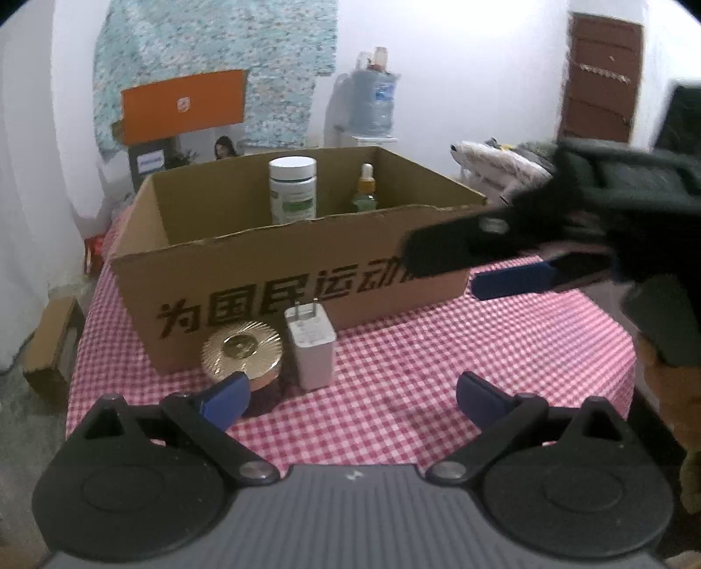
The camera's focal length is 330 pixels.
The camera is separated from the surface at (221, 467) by 6.1 centimetres.
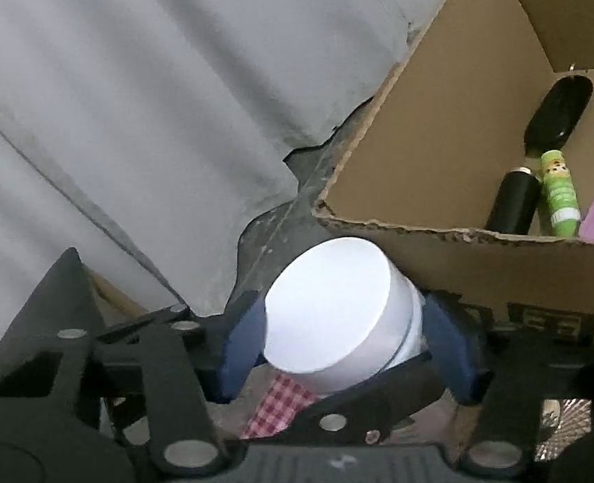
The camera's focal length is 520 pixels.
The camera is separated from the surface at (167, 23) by 103.3 centimetres.
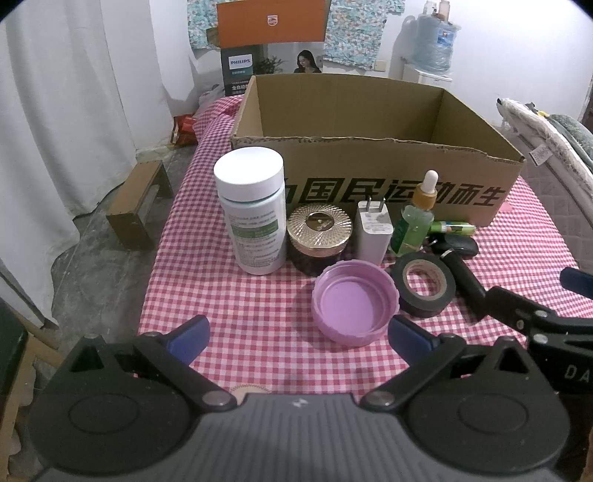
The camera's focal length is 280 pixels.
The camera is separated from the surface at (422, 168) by 23.0 centimetres.
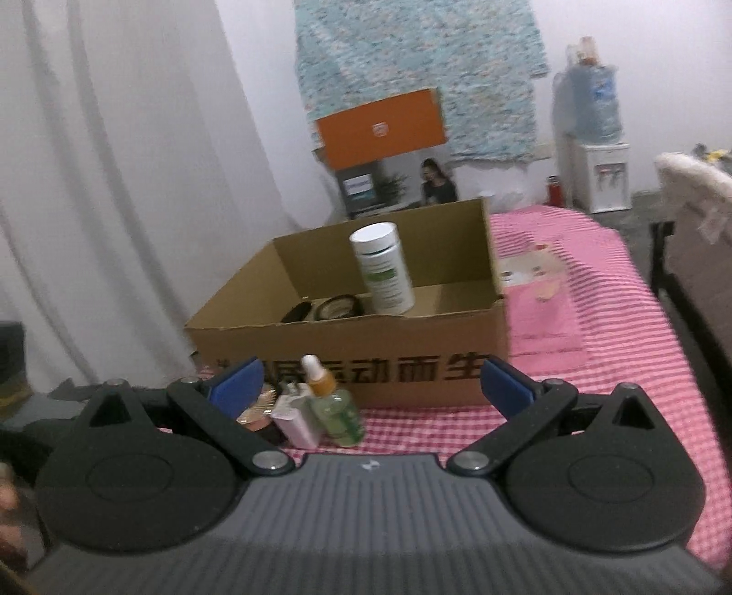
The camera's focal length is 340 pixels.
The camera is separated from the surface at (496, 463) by 5.6 centimetres.
